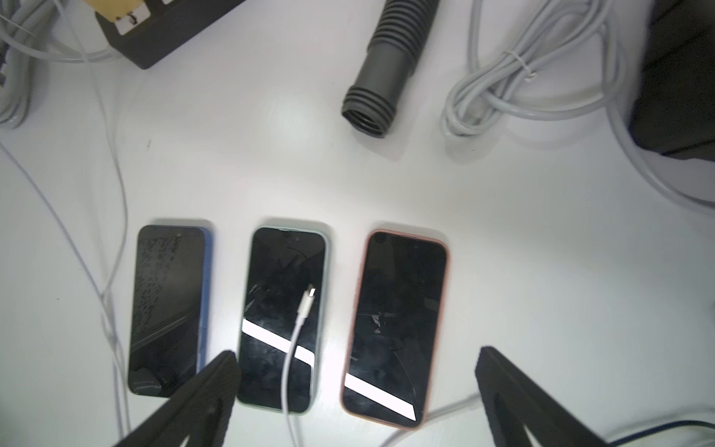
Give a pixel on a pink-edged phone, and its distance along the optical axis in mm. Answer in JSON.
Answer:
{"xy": [396, 323], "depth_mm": 224}

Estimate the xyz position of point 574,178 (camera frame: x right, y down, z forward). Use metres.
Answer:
(0.195, -0.038, 0.231)

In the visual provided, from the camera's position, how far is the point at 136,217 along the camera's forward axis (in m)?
0.255

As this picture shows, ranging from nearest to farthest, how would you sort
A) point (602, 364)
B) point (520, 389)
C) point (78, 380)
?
point (520, 389), point (602, 364), point (78, 380)

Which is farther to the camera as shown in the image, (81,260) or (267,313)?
(81,260)

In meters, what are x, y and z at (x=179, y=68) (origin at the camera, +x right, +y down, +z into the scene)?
(-0.187, -0.151, 0.263)

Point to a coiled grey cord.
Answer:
[487,85]

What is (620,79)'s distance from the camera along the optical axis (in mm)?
230

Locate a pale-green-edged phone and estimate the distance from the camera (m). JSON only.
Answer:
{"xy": [278, 311], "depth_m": 0.231}

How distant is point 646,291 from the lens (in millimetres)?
221

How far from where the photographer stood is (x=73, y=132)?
0.266 m

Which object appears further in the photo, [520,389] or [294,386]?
[294,386]

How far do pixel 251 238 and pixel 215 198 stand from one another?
0.052m

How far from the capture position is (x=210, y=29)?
0.866 ft

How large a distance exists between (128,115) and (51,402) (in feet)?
0.893

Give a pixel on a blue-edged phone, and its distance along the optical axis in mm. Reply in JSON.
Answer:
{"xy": [167, 306], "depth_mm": 240}

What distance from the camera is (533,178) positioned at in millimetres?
234

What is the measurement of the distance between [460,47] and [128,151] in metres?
0.348

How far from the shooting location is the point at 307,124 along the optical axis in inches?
9.86

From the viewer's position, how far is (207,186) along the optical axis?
0.830 feet

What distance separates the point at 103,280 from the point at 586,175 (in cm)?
46.7
